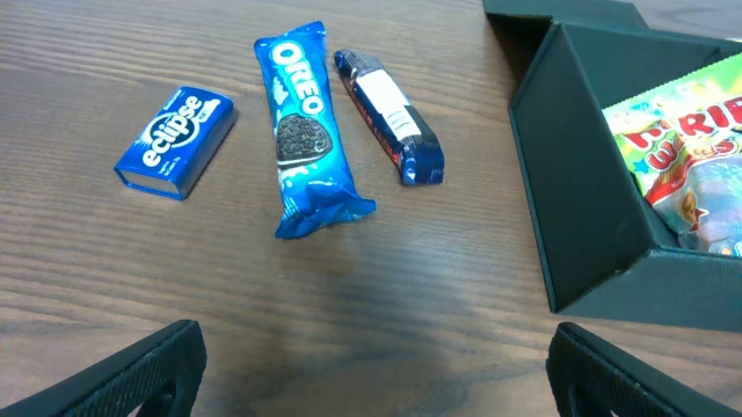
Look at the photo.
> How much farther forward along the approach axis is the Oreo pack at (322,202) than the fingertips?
approx. 11.4 centimeters
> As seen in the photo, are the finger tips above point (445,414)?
yes
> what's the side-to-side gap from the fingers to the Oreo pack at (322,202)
2.7 centimeters left
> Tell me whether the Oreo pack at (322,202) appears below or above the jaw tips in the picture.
above
